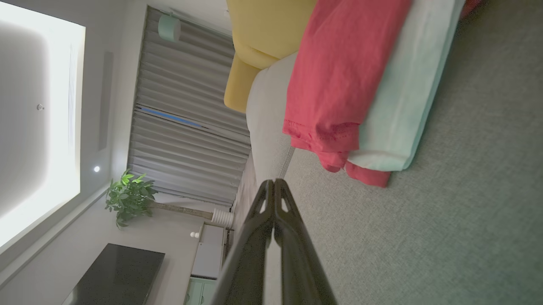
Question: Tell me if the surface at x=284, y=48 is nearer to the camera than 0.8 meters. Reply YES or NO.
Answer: NO

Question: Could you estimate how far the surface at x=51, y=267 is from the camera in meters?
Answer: 2.19 meters

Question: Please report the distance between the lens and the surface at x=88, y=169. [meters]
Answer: 3.11 meters

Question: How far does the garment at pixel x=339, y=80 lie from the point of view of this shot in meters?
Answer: 0.16 meters

